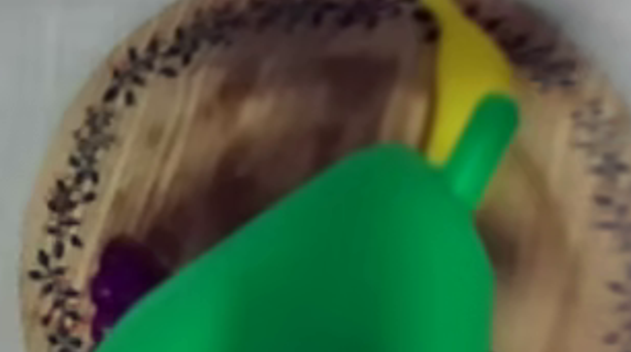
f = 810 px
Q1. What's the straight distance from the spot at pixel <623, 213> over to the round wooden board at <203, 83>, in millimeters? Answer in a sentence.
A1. Measured in 3D, the distance from the spot at pixel <623, 213> to the round wooden board at <203, 83> is 199 mm.

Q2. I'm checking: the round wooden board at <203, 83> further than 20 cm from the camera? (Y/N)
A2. Y

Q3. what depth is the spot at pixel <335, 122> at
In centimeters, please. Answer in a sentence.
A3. Seen from the camera, the spot at pixel <335, 122> lies at a depth of 36.4 cm.

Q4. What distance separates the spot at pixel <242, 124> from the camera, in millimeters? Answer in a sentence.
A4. Relative to the camera, the spot at pixel <242, 124> sits at a depth of 370 mm.

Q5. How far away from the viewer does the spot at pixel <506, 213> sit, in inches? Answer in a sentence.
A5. The spot at pixel <506, 213> sits 13.7 in from the camera.

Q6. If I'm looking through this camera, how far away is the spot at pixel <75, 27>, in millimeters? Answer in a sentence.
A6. The depth of the spot at pixel <75, 27> is 389 mm.

